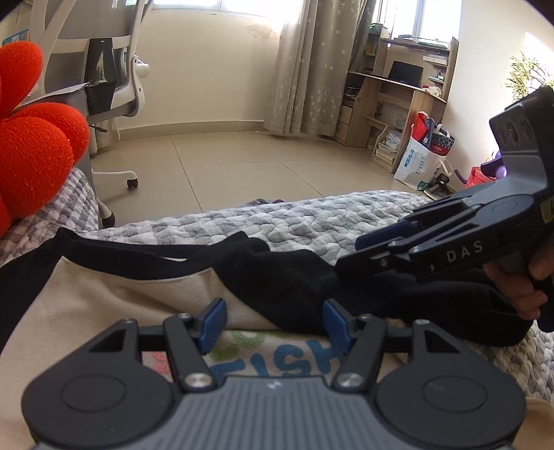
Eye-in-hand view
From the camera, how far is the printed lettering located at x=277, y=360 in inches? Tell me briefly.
It's roughly 5.5 inches from the lens.
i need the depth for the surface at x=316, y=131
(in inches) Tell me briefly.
Depth: 82.4 inches.
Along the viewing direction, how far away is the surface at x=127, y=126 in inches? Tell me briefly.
It's 63.0 inches away.
